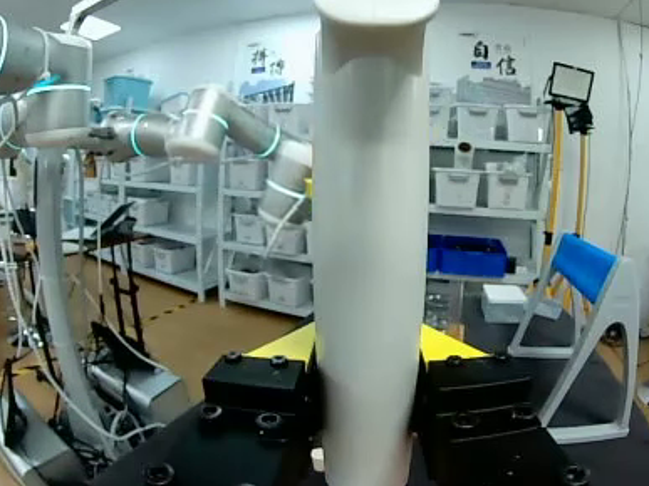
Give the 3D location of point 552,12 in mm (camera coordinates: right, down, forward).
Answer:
(1820, -1839, 1968)

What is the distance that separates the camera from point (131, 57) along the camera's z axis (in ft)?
12.094

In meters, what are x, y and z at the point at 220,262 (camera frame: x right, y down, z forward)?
(-0.845, 0.169, 2.797)

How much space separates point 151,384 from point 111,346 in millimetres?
242

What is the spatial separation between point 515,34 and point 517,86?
46.2cm

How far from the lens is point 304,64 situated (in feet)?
9.249

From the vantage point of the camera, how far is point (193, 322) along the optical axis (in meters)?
2.485

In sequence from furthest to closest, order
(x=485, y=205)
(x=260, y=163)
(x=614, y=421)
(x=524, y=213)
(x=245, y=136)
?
(x=260, y=163)
(x=485, y=205)
(x=524, y=213)
(x=245, y=136)
(x=614, y=421)

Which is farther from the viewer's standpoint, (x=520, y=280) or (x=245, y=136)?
(x=520, y=280)

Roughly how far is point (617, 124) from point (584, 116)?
72.7 centimetres

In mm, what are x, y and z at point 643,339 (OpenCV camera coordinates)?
(2408, 876, 1845)

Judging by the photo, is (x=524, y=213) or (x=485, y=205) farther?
(x=485, y=205)

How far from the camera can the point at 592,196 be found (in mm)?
2117

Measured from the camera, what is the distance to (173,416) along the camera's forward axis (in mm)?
1157

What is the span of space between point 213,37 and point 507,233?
134.29 inches

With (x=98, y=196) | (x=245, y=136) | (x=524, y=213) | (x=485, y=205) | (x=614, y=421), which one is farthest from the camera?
(x=98, y=196)

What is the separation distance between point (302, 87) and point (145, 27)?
2.114 m

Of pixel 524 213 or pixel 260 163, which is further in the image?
pixel 260 163

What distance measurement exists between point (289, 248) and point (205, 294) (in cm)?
103.7

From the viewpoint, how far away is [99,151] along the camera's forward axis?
34.90 inches

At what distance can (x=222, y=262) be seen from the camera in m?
2.803

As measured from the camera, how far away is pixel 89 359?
1171 millimetres

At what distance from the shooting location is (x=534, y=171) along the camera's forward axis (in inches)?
85.55
